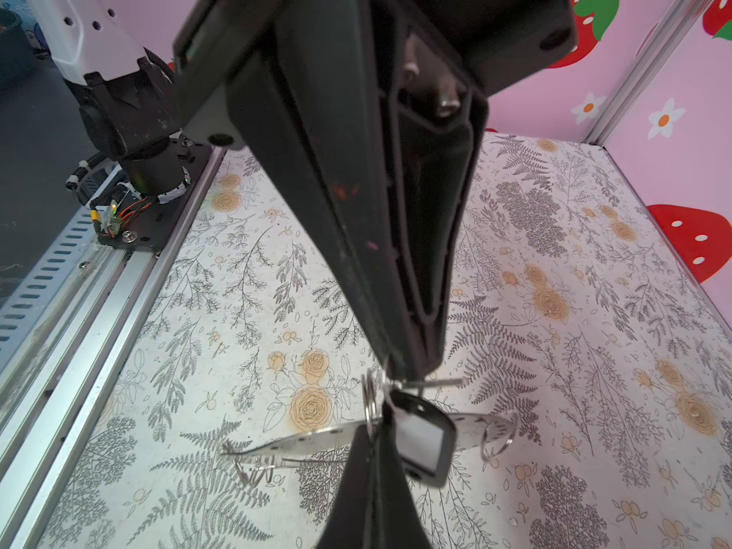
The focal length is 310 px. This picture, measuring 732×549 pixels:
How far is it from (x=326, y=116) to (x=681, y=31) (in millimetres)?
774

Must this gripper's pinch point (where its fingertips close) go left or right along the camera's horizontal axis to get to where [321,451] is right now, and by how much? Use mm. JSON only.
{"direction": "left", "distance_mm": 40}

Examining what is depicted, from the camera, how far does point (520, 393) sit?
32.1cm

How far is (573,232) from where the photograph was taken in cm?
46.7

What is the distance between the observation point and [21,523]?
238 millimetres

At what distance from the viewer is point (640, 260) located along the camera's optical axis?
448mm

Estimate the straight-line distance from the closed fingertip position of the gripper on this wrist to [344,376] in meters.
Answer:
0.225

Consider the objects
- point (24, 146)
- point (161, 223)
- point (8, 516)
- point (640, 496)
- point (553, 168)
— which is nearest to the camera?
point (8, 516)

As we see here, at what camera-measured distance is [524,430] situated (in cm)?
30.1

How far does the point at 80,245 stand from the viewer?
365 millimetres

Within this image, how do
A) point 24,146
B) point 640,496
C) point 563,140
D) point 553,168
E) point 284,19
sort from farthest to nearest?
point 563,140
point 553,168
point 24,146
point 640,496
point 284,19

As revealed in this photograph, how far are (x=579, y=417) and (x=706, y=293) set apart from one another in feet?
1.102

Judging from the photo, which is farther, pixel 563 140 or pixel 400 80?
pixel 563 140

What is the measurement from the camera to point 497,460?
285mm

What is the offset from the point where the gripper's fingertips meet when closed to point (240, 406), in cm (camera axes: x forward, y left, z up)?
(19.6, 11.7, -6.6)

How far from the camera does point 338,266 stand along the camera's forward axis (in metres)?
0.074

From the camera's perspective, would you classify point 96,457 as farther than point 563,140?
No

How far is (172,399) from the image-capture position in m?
0.290

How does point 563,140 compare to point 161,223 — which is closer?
point 161,223

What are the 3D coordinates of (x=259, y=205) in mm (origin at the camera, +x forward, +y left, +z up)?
(434, 149, 92)

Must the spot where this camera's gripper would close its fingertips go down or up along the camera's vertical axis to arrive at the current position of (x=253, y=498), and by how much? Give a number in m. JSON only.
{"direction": "down", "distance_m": 0.121}

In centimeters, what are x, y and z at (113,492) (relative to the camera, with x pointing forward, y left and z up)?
(25.0, 19.8, -16.0)

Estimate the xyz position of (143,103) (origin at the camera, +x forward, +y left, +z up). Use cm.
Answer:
(32.4, 23.3, 16.9)

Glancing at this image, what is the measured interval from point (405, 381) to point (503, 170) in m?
0.550

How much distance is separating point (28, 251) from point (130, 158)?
149mm

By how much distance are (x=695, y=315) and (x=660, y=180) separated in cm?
25.2

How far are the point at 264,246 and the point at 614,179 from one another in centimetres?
62.5
